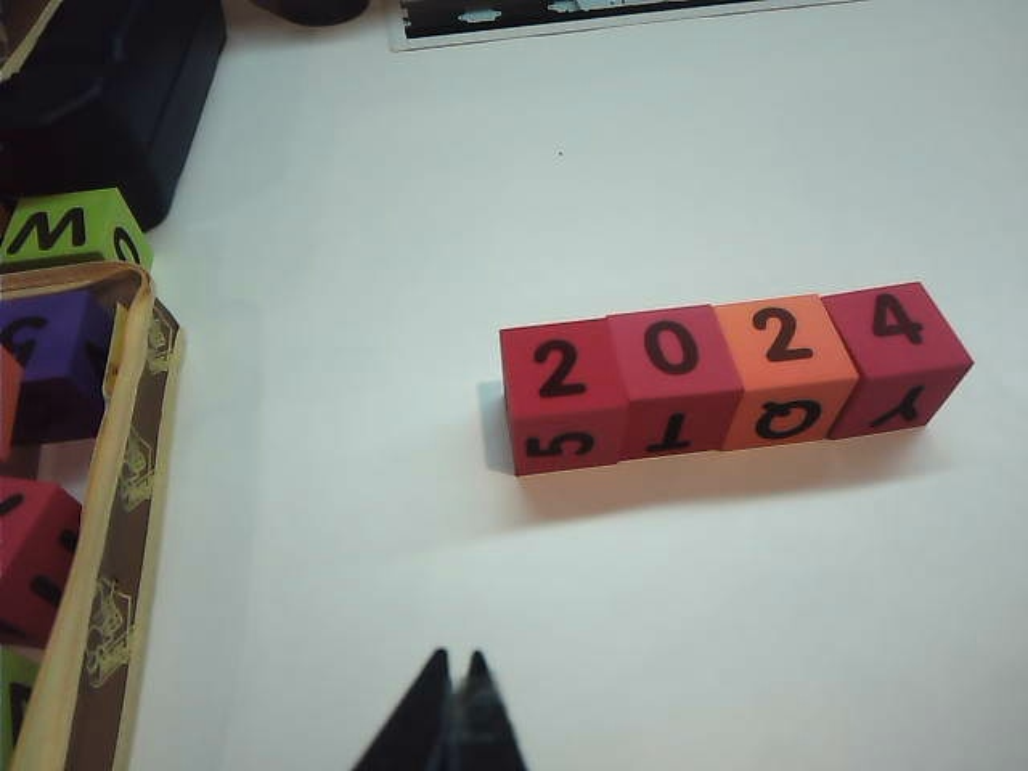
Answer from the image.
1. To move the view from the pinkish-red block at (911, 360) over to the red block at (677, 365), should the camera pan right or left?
left
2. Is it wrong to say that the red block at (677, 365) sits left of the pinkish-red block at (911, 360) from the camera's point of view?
no
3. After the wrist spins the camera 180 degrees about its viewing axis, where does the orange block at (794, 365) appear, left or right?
left
